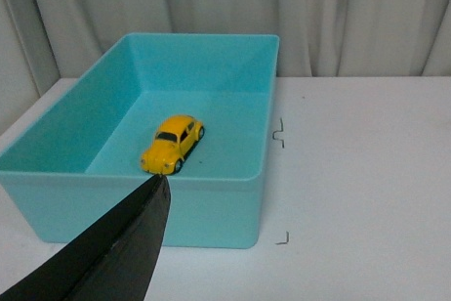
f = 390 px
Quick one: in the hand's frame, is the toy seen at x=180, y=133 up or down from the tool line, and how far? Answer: 20.1 centimetres down
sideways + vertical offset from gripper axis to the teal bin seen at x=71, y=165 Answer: 25.5 centimetres to the left; 22.4 centimetres down
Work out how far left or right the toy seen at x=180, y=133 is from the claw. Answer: 13.3 centimetres to the left
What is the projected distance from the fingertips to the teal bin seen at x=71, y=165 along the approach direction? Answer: Roughly 27.0 centimetres
